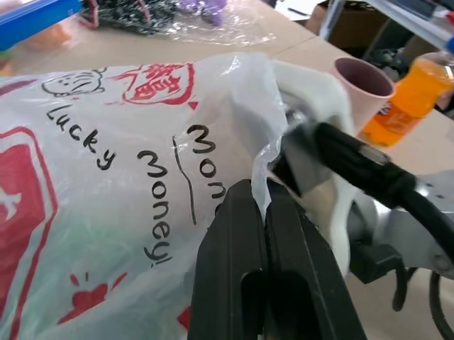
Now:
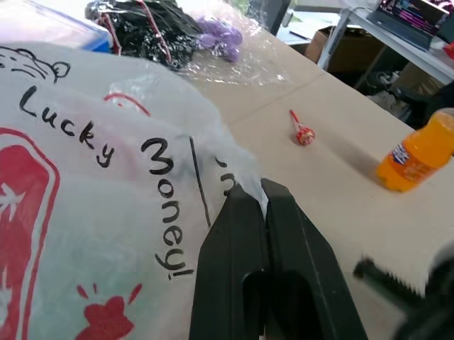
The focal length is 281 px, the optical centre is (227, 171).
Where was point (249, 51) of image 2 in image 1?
[235, 14]
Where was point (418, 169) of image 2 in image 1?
[400, 119]
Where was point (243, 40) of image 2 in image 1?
[228, 3]
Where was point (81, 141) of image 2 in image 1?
moved
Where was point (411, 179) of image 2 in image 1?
[394, 131]
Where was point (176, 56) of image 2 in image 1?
[154, 14]
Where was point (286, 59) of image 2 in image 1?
[274, 22]
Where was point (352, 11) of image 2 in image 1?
out of view
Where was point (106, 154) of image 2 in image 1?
moved
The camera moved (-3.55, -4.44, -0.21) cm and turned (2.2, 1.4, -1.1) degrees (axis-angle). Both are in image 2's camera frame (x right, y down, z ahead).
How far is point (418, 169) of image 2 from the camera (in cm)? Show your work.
Same point in image 1: (400, 119)
Lens distortion: small
Corrected for the turn = (400, 119) rotated by (-2.2, -1.4, 1.1) degrees = (391, 134)
Disparity in y = 134 - 169 = -35 px
Pixels from centre = 134 - 171 = -37 px
Depth = (focal length * move down - pixels from centre * move ahead) / disparity = (281 * (-4.44) - (-37) * (-0.21)) / (-35) = (-1247.64 - 7.77) / (-35) = -1255.41 / (-35) = 35.9 cm
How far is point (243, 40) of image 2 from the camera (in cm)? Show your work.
Same point in image 1: (228, 3)
Lens distortion: small
Corrected for the turn = (228, 3) rotated by (-2.2, -1.4, 1.1) degrees = (224, 17)
Disparity in y = 17 - 40 = -23 px
Pixels from centre = 17 - 171 = -154 px
Depth = (focal length * move down - pixels from centre * move ahead) / disparity = (281 * (-4.44) - (-154) * (-0.21)) / (-23) = (-1247.64 - 32.34) / (-23) = -1279.98 / (-23) = 55.7 cm
